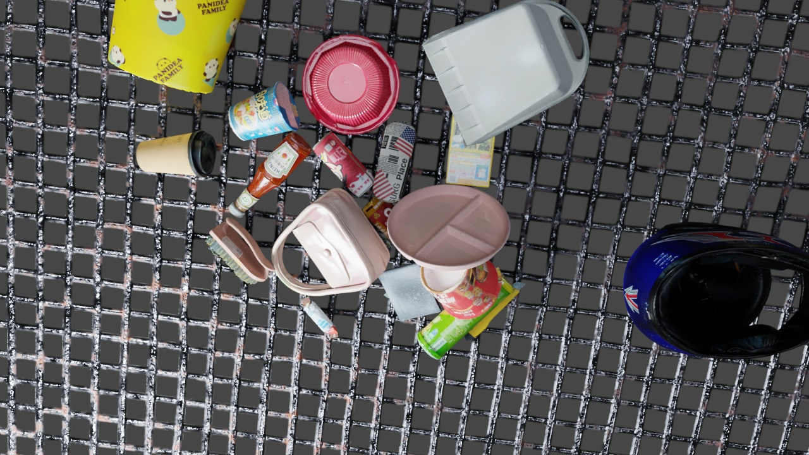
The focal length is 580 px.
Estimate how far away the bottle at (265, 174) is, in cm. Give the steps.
Endpoints: (303, 138), (231, 214)
Physical size ≈ 20.6 cm
Size in the image = √((303 - 231)² + (214 - 138)²) = 105 px
Depth = focal length · physical size / size in the image = 580 · 20.6 / 105 = 113.8 cm
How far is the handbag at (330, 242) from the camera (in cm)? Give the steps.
Endpoints: (285, 286), (369, 221)
Physical size ≈ 21.0 cm
Size in the image = √((369 - 285)² + (286 - 221)²) = 106 px
Depth = focal length · physical size / size in the image = 580 · 21.0 / 106 = 114.9 cm
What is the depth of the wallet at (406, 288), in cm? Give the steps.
Endpoints: (395, 268), (419, 317)
Physical size ≈ 11.1 cm
Size in the image = √((419 - 395)² + (317 - 268)²) = 55 px
Depth = focal length · physical size / size in the image = 580 · 11.1 / 55 = 117.1 cm
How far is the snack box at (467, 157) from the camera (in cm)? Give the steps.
Endpoints: (453, 117), (446, 183)
Physical size ≈ 13.0 cm
Size in the image = √((453 - 446)² + (183 - 117)²) = 66 px
Depth = focal length · physical size / size in the image = 580 · 13.0 / 66 = 114.2 cm
